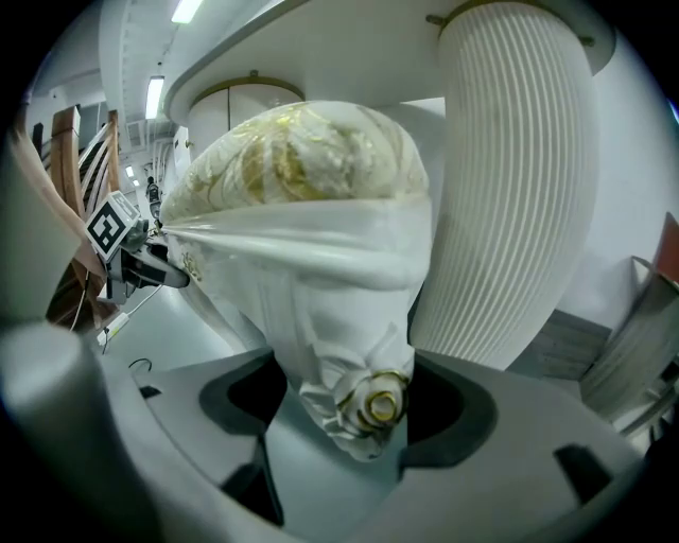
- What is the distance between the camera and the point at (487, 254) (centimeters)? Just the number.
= 18.7
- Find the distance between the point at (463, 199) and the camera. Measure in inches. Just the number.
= 8.0
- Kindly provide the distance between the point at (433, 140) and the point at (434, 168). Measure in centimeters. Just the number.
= 11.2
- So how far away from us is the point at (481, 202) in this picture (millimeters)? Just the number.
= 174
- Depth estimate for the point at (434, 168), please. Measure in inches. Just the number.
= 18.0
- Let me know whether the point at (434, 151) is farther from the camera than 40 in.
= No
